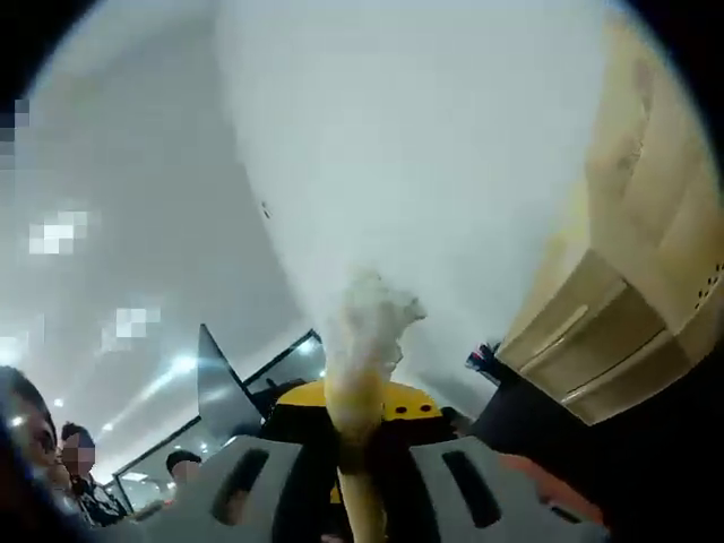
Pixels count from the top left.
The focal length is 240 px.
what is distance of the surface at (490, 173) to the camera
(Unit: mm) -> Somewhere near 335 millimeters.
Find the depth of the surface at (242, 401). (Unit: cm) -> It's about 46.0 centimeters away.
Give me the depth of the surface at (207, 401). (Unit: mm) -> Approximately 638 millimeters.
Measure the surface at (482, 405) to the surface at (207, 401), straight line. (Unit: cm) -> It comes to 106.6 centimeters.
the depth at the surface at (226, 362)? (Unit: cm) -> I'd estimate 50.7 centimeters.
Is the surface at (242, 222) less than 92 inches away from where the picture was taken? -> yes
